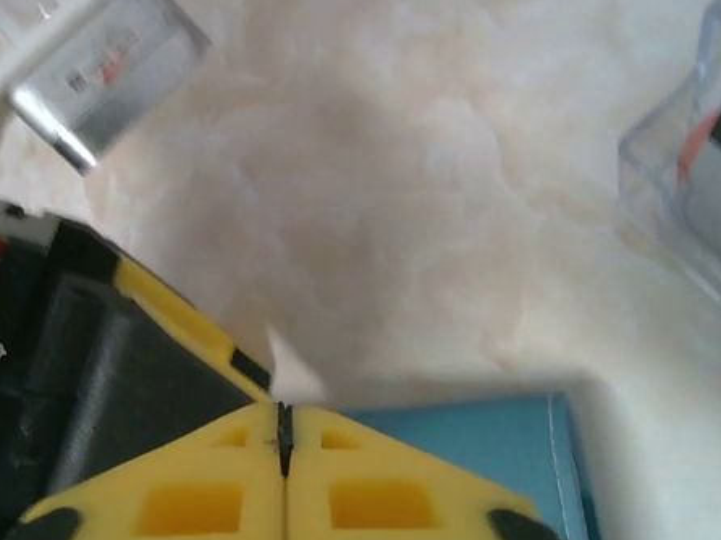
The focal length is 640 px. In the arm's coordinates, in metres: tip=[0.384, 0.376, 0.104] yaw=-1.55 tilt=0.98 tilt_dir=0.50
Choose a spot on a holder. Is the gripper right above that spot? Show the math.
Holder: at (493, 453)
Spot straight below the gripper: (462, 446)
Gap right in the image: about 0.008 m
Gap up in the image: about -0.002 m
Image right, in the arm's axes = (cos(yaw), sin(yaw)) = (cos(-1.55), sin(-1.55)) = (0.021, -1.000)
Image up, in the arm's axes = (-sin(yaw), cos(yaw)) = (1.000, 0.021)
Move = gap right * image right + gap up * image up = 0.008 * (0.021, -1.000) + (-0.002) * (1.000, 0.021) = (-0.002, -0.008) m
Target = tip + move = (0.384, 0.376) + (-0.002, -0.008) = (0.382, 0.368) m
Distance to move = sqrt((-0.002)^2 + (-0.008)^2) = 0.008 m
Lined up (within 0.02 m)? 0.008 < 0.02, so yes
